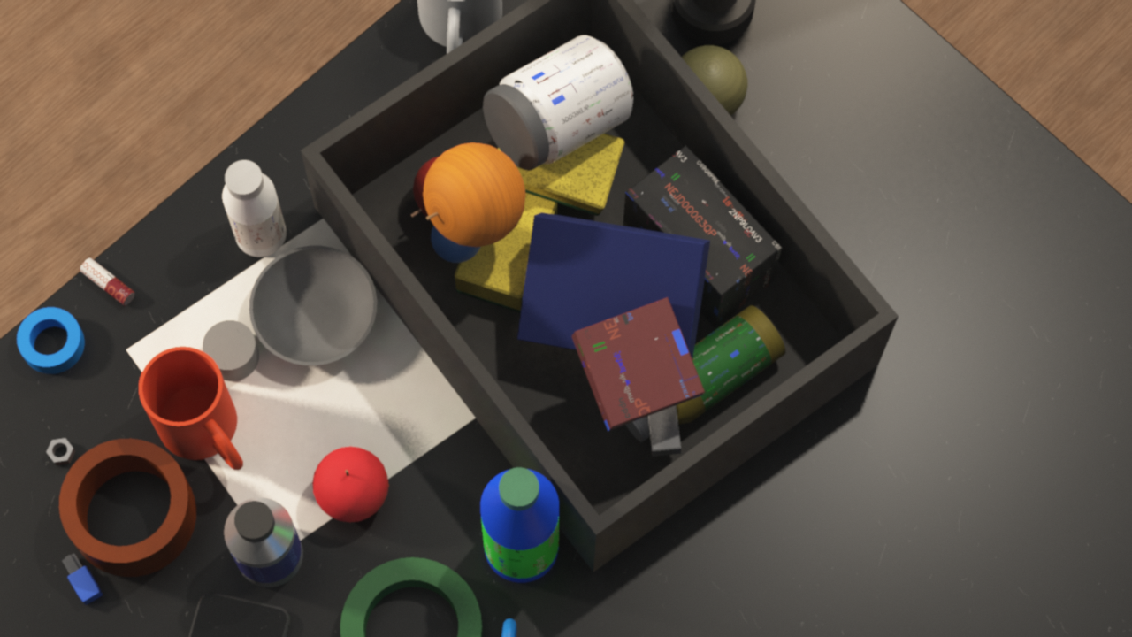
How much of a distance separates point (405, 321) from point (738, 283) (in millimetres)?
282

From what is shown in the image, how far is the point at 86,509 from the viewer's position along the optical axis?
191.4cm

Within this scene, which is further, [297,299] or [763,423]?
[297,299]

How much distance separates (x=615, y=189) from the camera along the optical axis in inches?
79.44

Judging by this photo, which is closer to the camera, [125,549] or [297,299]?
[125,549]

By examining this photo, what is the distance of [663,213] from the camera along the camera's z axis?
192.6 centimetres

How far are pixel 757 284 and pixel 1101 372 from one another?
0.982 ft

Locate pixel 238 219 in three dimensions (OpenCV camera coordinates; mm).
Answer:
(-269, -81, 1923)

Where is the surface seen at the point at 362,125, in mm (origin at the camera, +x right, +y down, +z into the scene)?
(-166, -158, 1910)

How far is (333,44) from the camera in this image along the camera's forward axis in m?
3.021

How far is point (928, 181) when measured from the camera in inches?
79.75

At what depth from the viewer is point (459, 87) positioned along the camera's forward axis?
197.4cm

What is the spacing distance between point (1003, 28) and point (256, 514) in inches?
61.50

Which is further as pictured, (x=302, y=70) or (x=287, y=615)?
(x=302, y=70)

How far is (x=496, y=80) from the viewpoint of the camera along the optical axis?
2.013 m

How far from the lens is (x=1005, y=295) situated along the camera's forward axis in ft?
6.531

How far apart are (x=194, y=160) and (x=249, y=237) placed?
103.8cm

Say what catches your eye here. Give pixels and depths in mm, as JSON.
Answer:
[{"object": "box", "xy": [713, 218], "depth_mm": 1924}, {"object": "mug", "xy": [187, 398], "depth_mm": 1950}]
